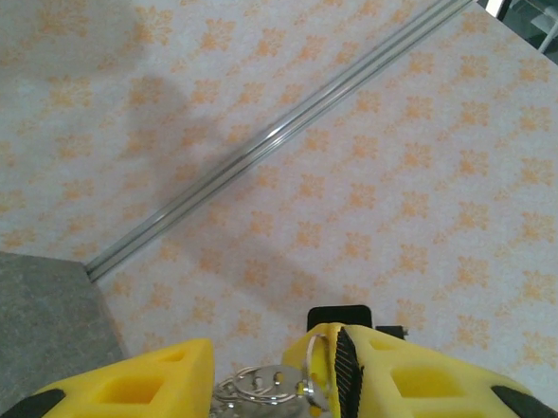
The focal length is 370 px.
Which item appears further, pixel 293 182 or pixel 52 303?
pixel 293 182

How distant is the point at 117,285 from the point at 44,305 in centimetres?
18.9

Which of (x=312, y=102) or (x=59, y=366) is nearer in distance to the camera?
(x=59, y=366)

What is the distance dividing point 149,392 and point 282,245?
24.91 inches

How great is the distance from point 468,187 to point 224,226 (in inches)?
17.80

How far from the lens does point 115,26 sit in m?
0.40

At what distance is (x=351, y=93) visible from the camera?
73.9 centimetres

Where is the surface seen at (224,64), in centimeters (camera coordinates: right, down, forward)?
(-7.9, -20.7, 53.3)

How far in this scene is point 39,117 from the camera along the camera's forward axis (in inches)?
16.92

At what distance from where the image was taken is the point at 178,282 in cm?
73.4

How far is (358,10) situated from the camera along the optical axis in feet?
1.98

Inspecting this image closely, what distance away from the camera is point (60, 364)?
0.54 metres

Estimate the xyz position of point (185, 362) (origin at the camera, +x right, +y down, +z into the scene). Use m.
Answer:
(-0.019, 0.031, 0.075)

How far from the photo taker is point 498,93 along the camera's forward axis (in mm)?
672

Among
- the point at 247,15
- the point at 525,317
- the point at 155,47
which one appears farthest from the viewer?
the point at 525,317

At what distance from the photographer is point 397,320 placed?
0.63 metres

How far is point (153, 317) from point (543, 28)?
2739mm
